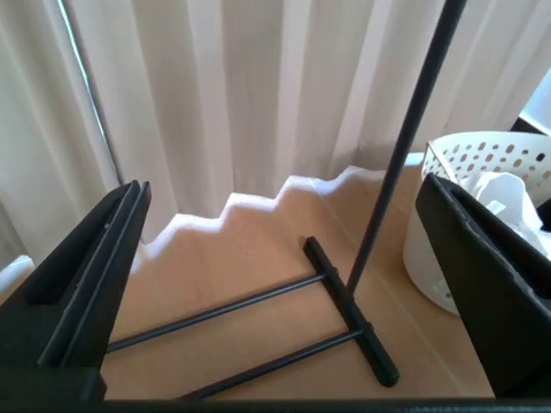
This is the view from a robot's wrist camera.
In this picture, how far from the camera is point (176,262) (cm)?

101.1

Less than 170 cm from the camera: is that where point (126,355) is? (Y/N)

Y

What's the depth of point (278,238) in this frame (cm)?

109.3

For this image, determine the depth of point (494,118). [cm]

138.0

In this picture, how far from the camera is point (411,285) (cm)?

100.6

